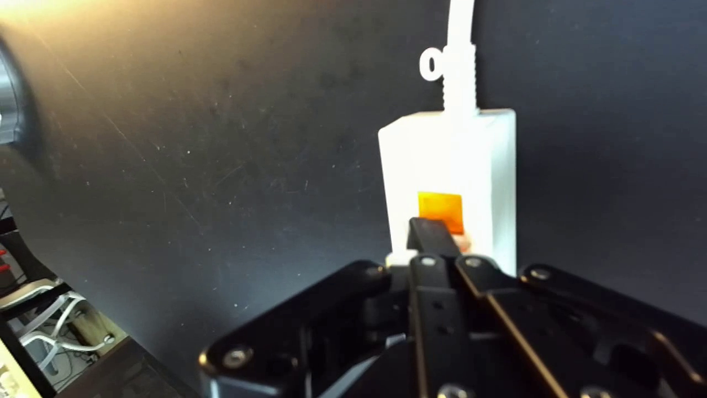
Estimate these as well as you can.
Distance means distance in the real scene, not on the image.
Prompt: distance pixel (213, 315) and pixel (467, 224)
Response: 35.1 cm

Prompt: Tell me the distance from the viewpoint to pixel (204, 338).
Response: 47.3 cm

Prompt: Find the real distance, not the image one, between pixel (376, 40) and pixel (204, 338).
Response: 40.4 cm

